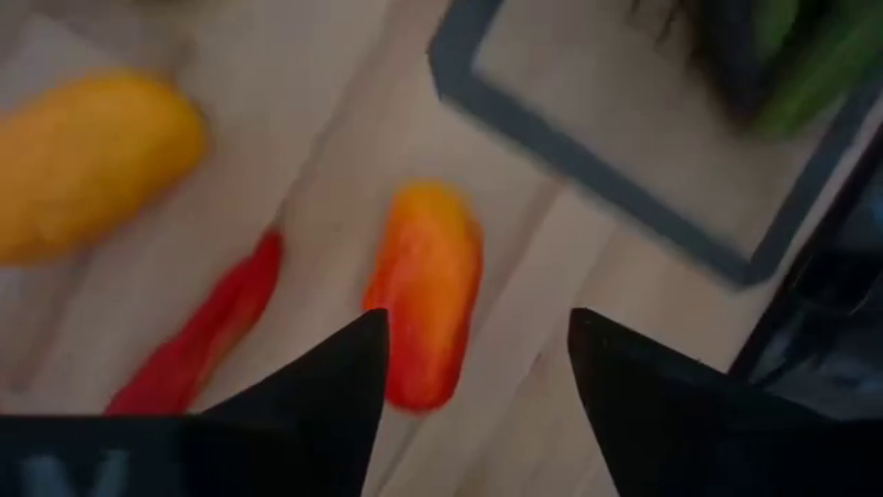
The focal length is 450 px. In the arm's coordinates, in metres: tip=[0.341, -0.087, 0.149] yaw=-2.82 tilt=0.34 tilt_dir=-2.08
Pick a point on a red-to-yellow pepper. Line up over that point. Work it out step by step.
Red-to-yellow pepper: pixel (428, 275)
Where the gripper would land: (407, 266)
Error right in the picture ≈ 0.009 m
Error up in the picture ≈ -0.004 m
Picture right, in the arm's axes = (cos(yaw), sin(yaw)) = (cos(-2.82), sin(-2.82)) = (-0.949, -0.316)
Picture up, in the arm's axes = (-sin(yaw), cos(yaw)) = (0.316, -0.949)
Move = error right × picture right + error up × picture up = 0.009 × (-0.949, -0.316) + (-0.004) × (0.316, -0.949) = (-0.010, 0.001) m
Target = tip + move = (0.341, -0.087) + (-0.010, 0.001) = (0.331, -0.086) m
Distance to move = √((-0.010)² + 0.001²) = 0.010 m
Lined up to begin with (within 0.02 m)? 0.010 < 0.02, so yes
